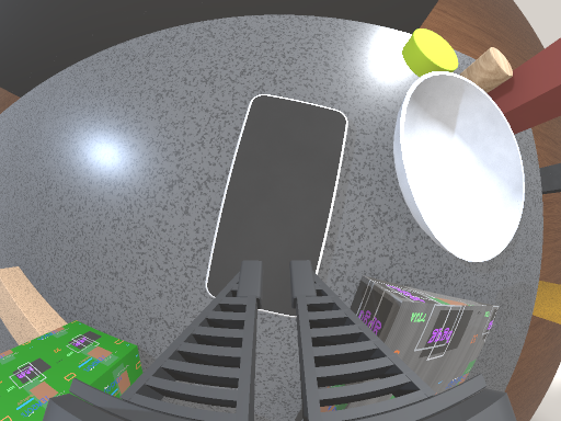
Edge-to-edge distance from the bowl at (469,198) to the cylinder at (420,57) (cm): 3 centimetres
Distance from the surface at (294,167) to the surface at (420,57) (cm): 16 centimetres
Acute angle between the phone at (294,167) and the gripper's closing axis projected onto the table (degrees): 77°
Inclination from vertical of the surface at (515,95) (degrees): 0°
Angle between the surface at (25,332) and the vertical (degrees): 90°
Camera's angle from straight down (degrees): 3°
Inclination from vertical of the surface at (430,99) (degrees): 32°
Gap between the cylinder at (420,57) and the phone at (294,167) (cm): 10 centimetres
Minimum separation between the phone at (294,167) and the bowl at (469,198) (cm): 4 centimetres
